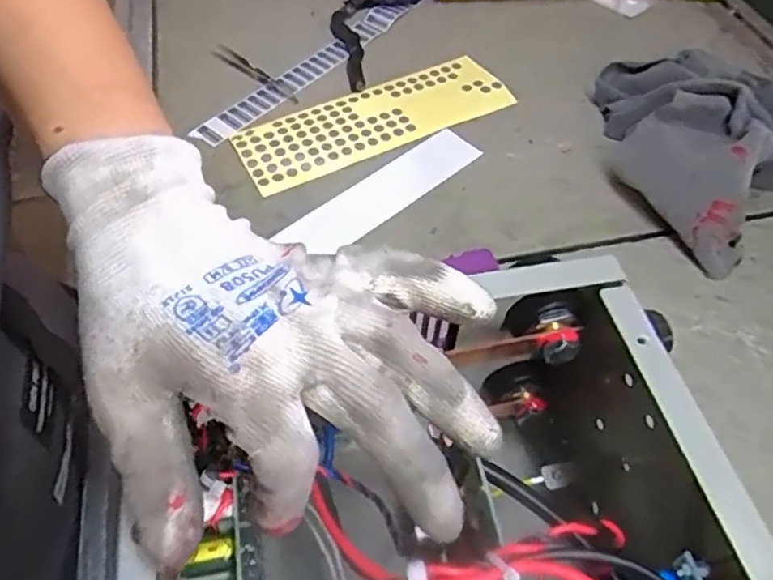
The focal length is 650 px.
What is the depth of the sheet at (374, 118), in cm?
59.1
